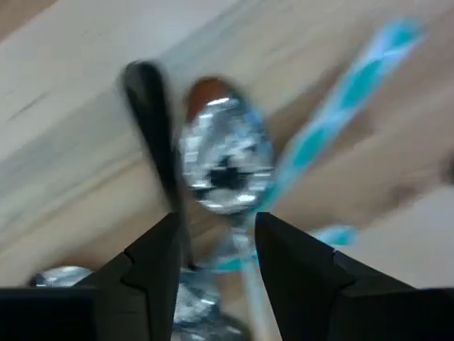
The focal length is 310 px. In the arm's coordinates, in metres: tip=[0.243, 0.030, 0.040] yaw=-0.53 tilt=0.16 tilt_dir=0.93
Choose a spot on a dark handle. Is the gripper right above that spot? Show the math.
Dark handle: at (154, 134)
Spot straight below the gripper: (211, 200)
Offset right in the image ≈ -0.026 m
Offset up in the image ≈ 0.030 m
Image right, in the arm's axes = (cos(yaw), sin(yaw)) = (cos(-0.53), sin(-0.53)) = (0.863, -0.506)
Image up, in the arm's axes = (-sin(yaw), cos(yaw)) = (0.506, 0.863)
Move = offset right × image right + offset up × image up = -0.026 × (0.863, -0.506) + 0.030 × (0.506, 0.863) = (-0.007, 0.039) m
Target = tip + move = (0.243, 0.030) + (-0.007, 0.039) = (0.236, 0.069) m
Distance to move = √((-0.007)² + 0.039²) = 0.040 m
Lined up (within 0.02 m)? 0.040 ≥ 0.02, so no
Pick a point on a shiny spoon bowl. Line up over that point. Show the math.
Shiny spoon bowl: at (225, 169)
Spot straight below the gripper: (211, 200)
Offset right in the image ≈ 0.007 m
Offset up in the image ≈ 0.014 m
Image right, in the arm's axes = (cos(yaw), sin(yaw)) = (cos(-0.53), sin(-0.53)) = (0.863, -0.506)
Image up, in the arm's axes = (-sin(yaw), cos(yaw)) = (0.506, 0.863)
Move = offset right × image right + offset up × image up = 0.007 × (0.863, -0.506) + 0.014 × (0.506, 0.863) = (0.013, 0.009) m
Target = tip + move = (0.243, 0.030) + (0.013, 0.009) = (0.256, 0.039) m
Distance to move = √(0.013² + 0.009²) = 0.016 m
Lined up already (within 0.02 m)? 0.016 < 0.02, so yes
